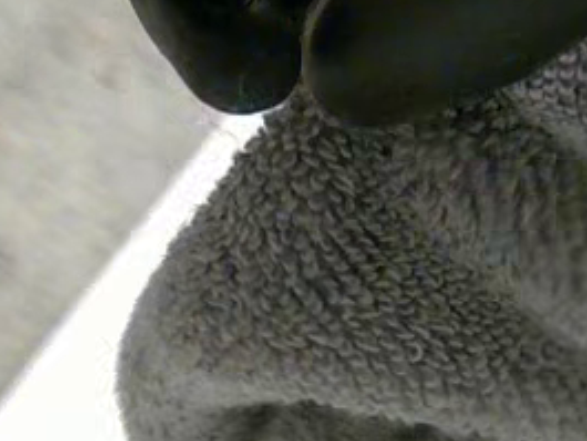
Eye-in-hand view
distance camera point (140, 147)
Around 75 cm.
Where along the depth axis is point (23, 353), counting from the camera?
62 cm, roughly.
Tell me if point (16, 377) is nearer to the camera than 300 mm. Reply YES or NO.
NO
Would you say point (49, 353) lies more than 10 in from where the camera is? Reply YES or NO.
YES
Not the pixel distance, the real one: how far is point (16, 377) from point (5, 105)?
It comes to 21 cm.
